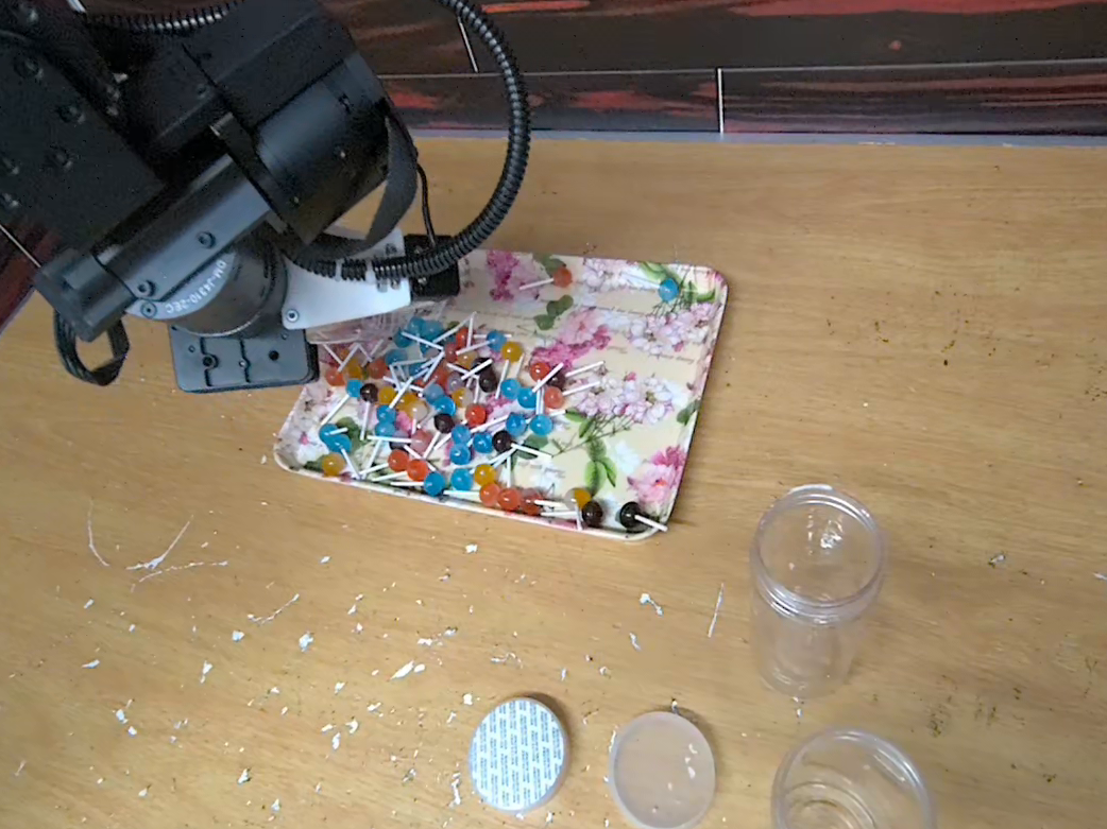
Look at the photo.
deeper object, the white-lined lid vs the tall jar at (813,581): The white-lined lid.
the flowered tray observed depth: 47.2 cm.
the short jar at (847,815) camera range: 34.5 cm.
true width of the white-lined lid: 5.4 cm.
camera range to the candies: 51.1 cm.
